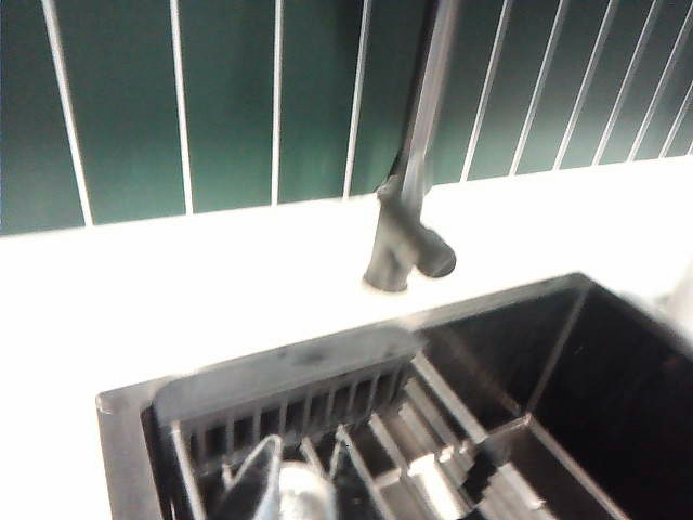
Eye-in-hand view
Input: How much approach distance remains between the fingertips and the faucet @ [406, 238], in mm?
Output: About 295 mm along the axis.
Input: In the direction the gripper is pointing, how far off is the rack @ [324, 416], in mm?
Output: 221 mm.
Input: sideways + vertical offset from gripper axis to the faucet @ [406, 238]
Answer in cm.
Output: Shift 4.8 cm right and 9.9 cm down.
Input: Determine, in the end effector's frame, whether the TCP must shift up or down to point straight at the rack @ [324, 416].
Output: Go down.
